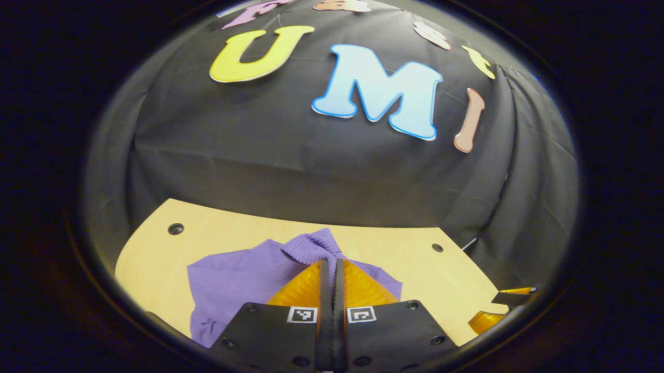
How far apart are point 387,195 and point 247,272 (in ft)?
1.585

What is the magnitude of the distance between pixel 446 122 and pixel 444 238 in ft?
1.773

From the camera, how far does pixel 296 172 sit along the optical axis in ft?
1.575

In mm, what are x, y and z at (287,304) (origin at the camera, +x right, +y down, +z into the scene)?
(-23, 68, 64)

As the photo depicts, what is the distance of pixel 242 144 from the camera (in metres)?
0.432

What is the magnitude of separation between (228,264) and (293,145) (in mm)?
378

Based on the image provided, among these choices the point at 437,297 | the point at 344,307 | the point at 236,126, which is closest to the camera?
the point at 344,307

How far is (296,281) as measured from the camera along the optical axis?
0.303 feet

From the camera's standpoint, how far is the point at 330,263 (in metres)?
0.123

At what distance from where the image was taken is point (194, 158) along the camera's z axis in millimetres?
424

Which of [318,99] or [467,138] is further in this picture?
[467,138]

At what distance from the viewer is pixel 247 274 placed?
21.0 centimetres

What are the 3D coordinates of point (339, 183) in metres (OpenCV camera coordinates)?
(0.024, -0.023, 0.509)

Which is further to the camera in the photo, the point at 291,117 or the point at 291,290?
the point at 291,117

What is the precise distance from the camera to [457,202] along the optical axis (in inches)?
23.16

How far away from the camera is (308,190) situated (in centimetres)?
50.7

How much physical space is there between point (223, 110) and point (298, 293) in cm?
57.0

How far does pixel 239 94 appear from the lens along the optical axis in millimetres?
372

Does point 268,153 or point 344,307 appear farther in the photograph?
point 268,153

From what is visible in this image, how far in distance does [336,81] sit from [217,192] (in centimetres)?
56.3

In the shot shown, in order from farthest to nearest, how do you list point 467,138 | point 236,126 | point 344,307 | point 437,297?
point 467,138
point 236,126
point 437,297
point 344,307

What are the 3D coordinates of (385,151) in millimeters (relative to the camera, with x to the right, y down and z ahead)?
(165, -136, 475)

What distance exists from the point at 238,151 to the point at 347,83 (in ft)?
1.313
